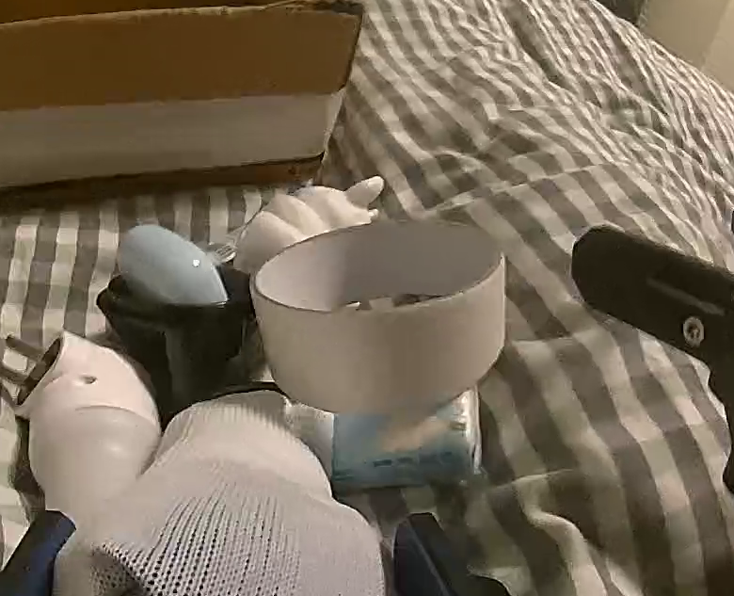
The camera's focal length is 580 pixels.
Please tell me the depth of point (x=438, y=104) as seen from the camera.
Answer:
Around 32.2 cm.
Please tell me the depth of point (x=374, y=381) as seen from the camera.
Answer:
Around 14.4 cm.
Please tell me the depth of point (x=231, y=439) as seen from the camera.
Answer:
Around 12.8 cm.
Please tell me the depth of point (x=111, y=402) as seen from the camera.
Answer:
Around 14.9 cm.
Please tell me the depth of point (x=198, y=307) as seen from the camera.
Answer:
Around 17.2 cm.
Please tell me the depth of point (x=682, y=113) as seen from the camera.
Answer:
Around 47.8 cm.
